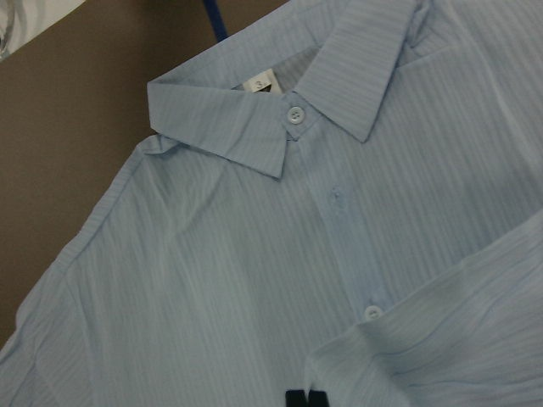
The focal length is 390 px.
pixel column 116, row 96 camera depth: 35.8 cm
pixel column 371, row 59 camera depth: 27.8 cm
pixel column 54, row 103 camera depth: 38.5 cm
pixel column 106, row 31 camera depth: 36.7 cm
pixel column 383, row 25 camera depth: 27.7 cm
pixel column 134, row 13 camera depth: 35.7 cm
